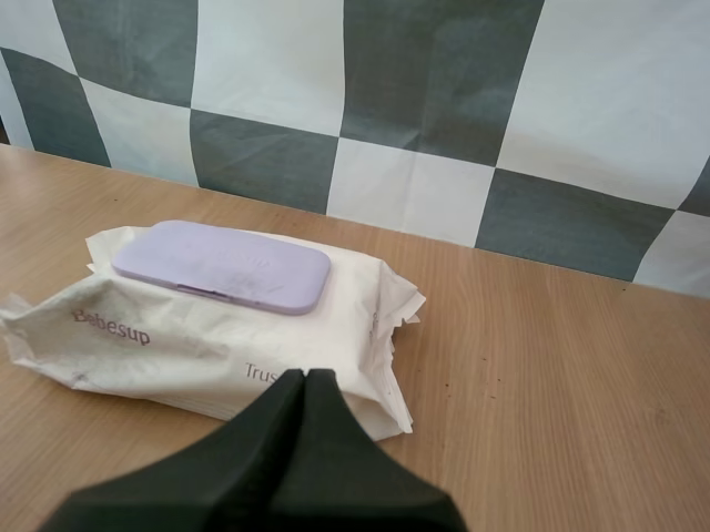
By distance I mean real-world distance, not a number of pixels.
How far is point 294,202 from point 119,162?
231 millimetres

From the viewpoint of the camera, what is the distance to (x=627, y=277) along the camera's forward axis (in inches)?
16.36

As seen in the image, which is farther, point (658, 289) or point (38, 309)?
point (658, 289)

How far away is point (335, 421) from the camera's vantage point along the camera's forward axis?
0.277 feet

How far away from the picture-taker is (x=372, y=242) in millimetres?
422

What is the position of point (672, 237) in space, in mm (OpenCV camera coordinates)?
(284, -30, 383)

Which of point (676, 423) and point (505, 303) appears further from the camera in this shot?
point (505, 303)

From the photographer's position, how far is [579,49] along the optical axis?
328 mm

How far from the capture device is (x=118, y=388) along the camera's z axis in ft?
0.749

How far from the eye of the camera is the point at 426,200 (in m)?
0.434

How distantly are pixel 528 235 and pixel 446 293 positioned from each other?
0.399ft

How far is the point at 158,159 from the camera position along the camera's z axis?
484 millimetres

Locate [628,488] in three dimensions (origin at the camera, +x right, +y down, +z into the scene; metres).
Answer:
(0.147, 0.118, 0.231)

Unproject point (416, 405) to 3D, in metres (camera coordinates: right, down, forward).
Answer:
(0.036, 0.083, 0.265)

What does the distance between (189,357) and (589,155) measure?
0.354 meters

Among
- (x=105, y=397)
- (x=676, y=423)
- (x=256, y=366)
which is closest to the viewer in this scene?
(x=256, y=366)

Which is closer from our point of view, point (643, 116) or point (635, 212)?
point (643, 116)

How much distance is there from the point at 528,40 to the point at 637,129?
0.376ft

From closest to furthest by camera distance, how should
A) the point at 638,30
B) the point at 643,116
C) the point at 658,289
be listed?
the point at 638,30 < the point at 643,116 < the point at 658,289

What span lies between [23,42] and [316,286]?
0.498 m

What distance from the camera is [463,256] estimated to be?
0.419 m

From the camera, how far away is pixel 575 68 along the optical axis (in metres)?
0.336

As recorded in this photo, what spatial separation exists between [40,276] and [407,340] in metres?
0.281
